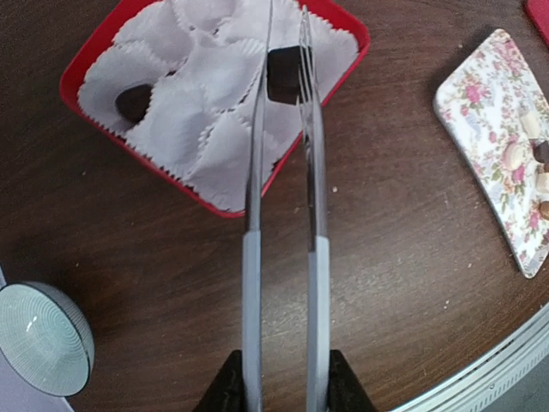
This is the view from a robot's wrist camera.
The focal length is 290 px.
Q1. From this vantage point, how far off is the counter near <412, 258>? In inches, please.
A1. 10.8in

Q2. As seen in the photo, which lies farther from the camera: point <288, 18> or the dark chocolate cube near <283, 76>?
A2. Point <288, 18>

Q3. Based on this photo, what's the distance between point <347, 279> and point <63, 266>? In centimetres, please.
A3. 27.9cm

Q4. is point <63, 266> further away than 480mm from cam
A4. No

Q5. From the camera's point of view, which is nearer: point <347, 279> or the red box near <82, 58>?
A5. The red box near <82, 58>

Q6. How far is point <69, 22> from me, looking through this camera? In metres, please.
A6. 0.201m

